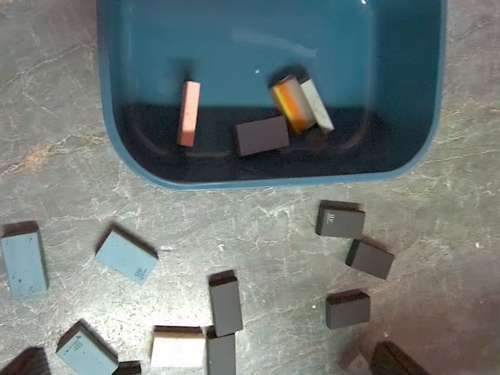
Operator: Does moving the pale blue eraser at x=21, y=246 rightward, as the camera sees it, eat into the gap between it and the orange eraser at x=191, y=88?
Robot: yes
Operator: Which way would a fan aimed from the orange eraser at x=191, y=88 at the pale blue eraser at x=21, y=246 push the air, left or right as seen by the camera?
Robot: left
